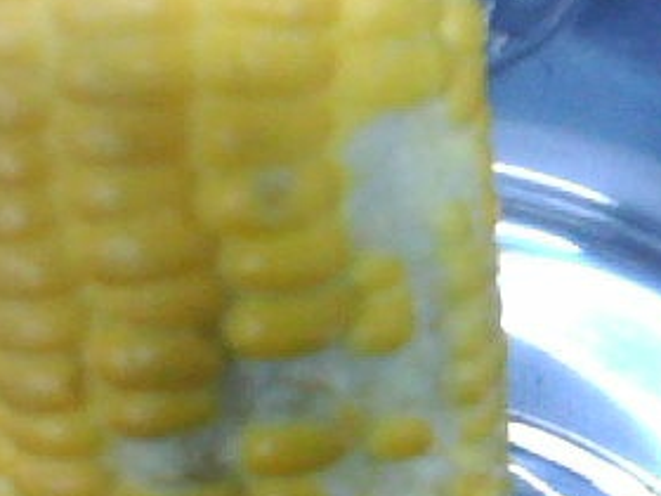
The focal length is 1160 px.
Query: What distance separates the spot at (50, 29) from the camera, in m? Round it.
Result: Roughly 0.07 meters
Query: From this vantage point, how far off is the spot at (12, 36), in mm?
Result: Roughly 70 millimeters
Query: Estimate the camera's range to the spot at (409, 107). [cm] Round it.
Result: Roughly 8 centimeters
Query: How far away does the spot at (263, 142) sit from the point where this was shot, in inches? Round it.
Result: Roughly 3 inches
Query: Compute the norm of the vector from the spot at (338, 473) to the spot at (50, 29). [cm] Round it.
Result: Roughly 3 centimeters
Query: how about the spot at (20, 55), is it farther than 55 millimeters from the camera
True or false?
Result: True
